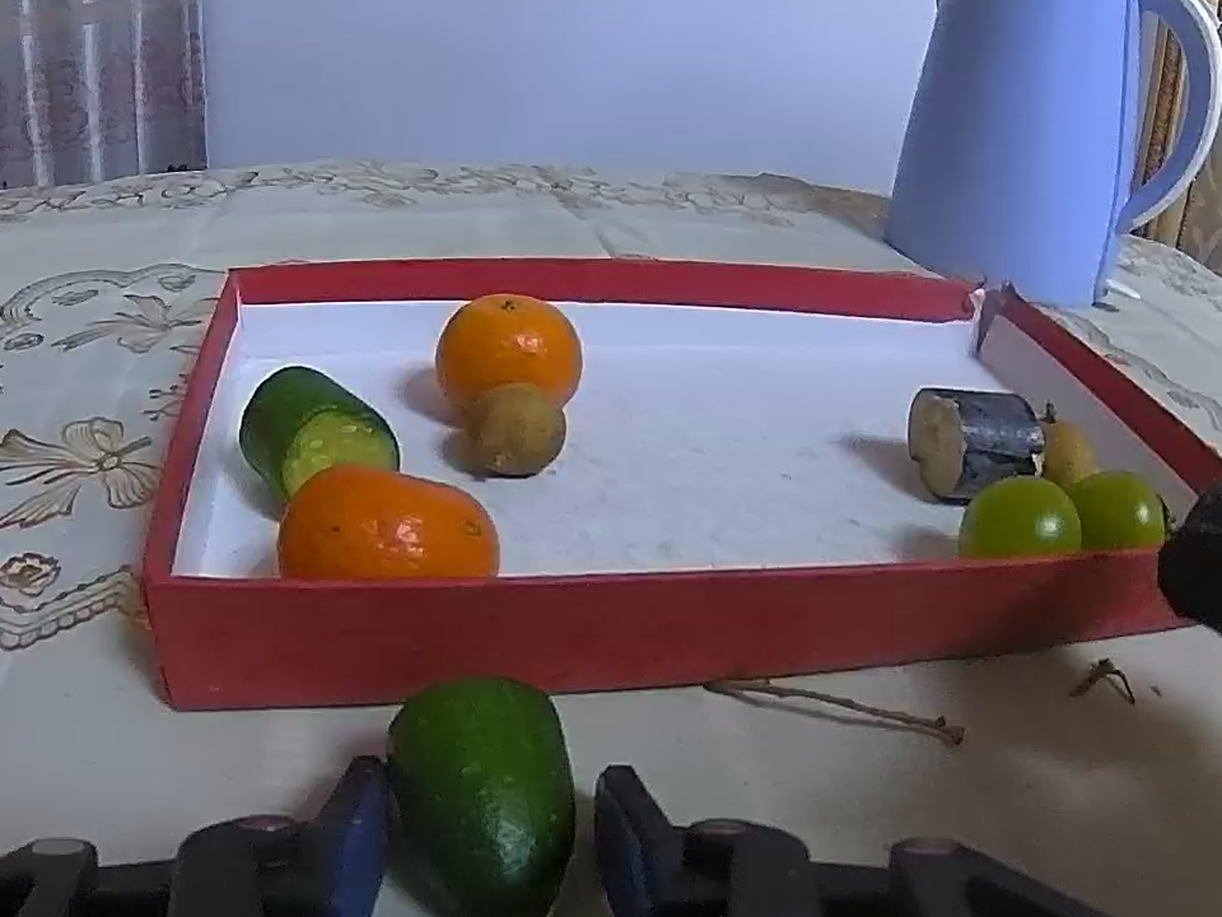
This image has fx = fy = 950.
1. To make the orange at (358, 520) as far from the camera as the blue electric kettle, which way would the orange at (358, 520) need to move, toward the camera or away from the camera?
away from the camera
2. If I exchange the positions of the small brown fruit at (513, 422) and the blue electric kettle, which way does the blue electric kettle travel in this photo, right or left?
left
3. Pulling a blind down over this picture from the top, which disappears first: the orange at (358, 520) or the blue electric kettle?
the blue electric kettle
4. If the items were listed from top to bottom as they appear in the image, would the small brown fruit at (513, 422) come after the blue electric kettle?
yes
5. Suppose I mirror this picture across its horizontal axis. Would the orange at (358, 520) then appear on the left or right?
left
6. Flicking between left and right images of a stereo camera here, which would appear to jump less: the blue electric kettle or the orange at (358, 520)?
the blue electric kettle
